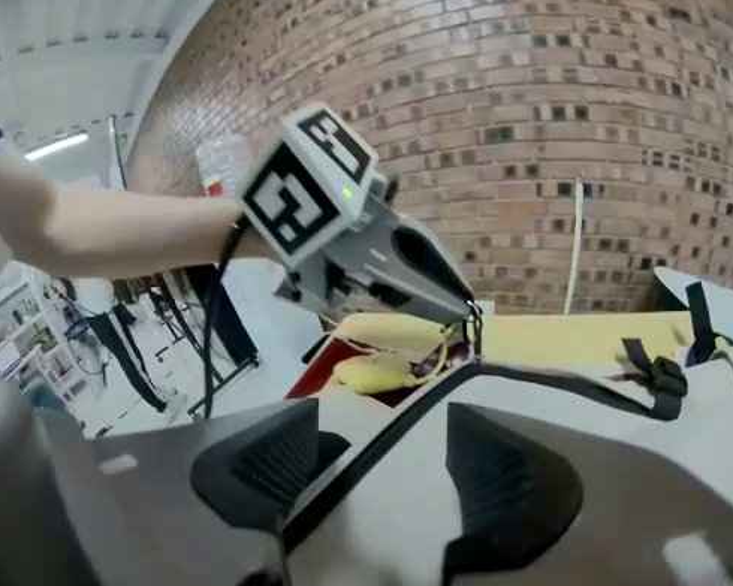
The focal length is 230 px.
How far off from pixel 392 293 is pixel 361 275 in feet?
0.086

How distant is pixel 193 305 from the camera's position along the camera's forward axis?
1385 millimetres

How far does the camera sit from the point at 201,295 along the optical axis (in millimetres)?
1274

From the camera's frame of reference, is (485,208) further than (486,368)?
Yes

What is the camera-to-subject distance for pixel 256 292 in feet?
3.057

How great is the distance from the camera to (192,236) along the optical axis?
15.6 centimetres

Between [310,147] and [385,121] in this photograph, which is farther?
[385,121]

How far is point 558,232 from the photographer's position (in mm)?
587

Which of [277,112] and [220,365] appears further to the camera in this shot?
[220,365]

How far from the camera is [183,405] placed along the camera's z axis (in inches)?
47.44

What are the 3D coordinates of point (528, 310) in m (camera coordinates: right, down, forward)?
(0.636, 0.068, 0.763)

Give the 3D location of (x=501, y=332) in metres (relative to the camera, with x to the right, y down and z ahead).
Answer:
(0.176, 0.052, 0.263)

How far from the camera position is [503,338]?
0.827 feet

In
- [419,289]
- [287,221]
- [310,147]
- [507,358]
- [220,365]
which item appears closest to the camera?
[310,147]

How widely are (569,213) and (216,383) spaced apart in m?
1.977

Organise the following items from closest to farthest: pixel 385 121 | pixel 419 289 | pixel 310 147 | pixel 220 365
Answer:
pixel 310 147, pixel 419 289, pixel 385 121, pixel 220 365

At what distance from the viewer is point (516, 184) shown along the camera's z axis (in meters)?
0.592

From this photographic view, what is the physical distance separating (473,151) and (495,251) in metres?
0.354

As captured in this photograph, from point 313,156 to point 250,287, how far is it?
956 millimetres

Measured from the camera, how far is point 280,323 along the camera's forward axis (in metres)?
1.043

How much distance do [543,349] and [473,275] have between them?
65.1 centimetres

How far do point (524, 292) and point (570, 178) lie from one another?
43.3 centimetres

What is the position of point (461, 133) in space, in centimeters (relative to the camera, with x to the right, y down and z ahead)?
(29.6, -51.3, 59.9)
